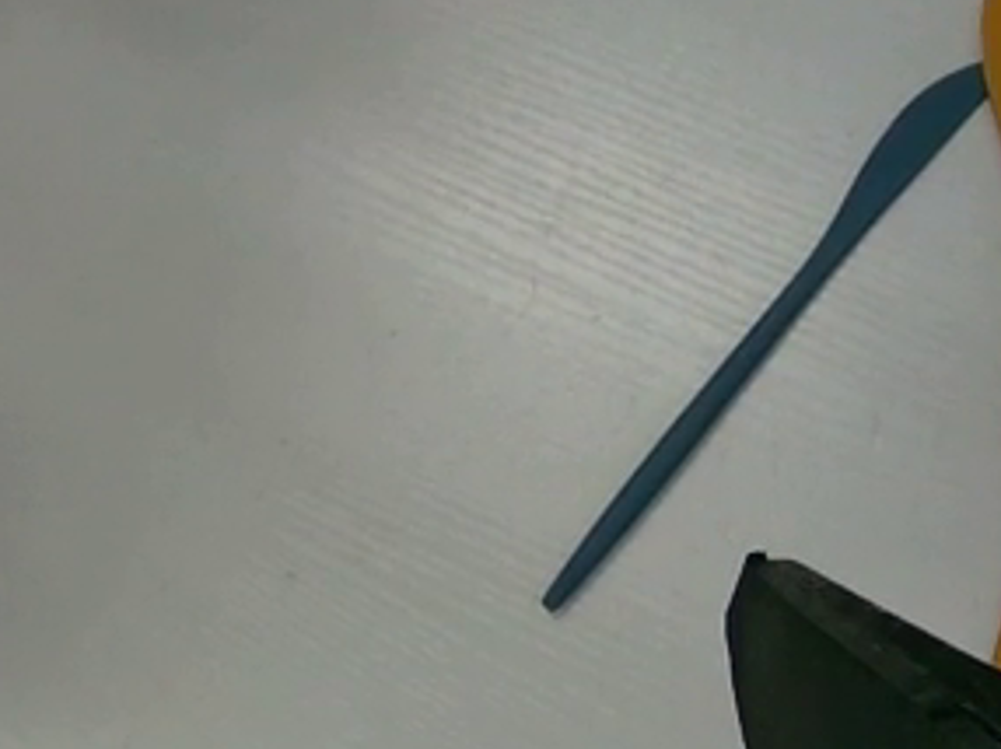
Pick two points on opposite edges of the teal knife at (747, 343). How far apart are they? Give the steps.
Actual size: about 17.8 cm
Endpoints: (547, 589), (977, 64)
Size in the image = sqrt((977 - 547)^2 + (589 - 64)^2) = 679 px
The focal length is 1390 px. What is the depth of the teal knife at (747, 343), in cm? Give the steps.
Depth = focal length * actual size / size in the image = 1390 * 17.8 / 679 = 36.4 cm
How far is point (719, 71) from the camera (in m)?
0.38
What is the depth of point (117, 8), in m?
0.45
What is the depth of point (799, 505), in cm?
35.1
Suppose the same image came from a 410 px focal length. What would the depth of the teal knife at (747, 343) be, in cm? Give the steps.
Depth = focal length * actual size / size in the image = 410 * 17.8 / 679 = 10.7 cm
